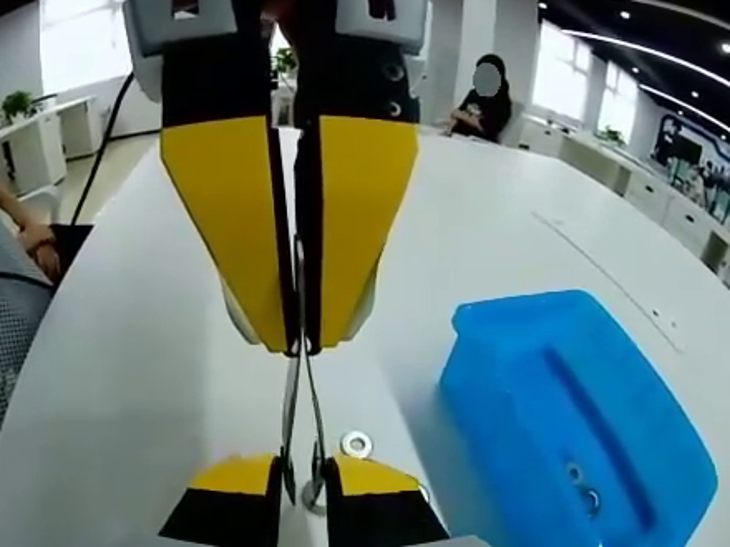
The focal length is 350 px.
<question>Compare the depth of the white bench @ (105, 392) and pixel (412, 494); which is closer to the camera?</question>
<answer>pixel (412, 494)</answer>
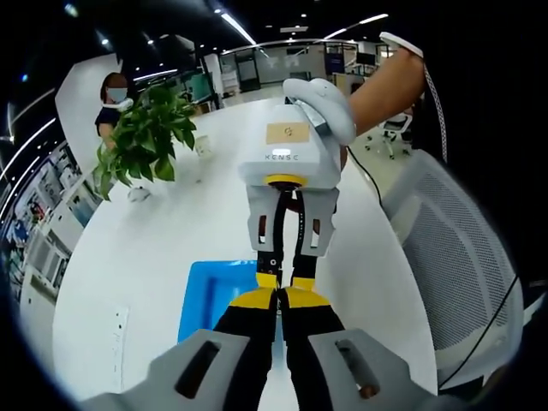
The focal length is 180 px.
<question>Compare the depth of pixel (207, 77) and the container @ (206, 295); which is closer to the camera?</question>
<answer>container @ (206, 295)</answer>
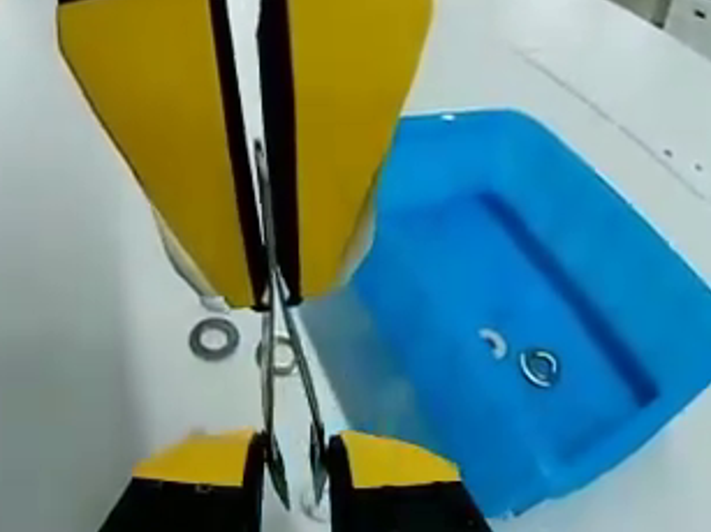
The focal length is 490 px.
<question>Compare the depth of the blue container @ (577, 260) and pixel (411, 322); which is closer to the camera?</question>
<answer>pixel (411, 322)</answer>
